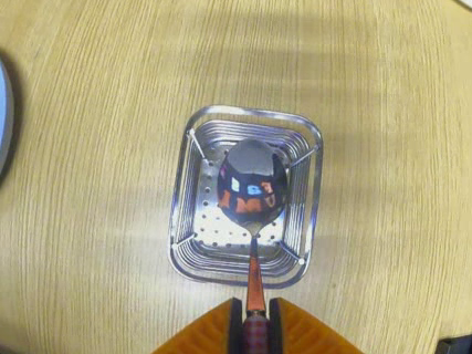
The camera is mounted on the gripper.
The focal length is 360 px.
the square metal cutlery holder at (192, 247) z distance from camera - 0.277 m
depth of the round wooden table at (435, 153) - 0.280 m
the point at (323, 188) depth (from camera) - 0.280 m
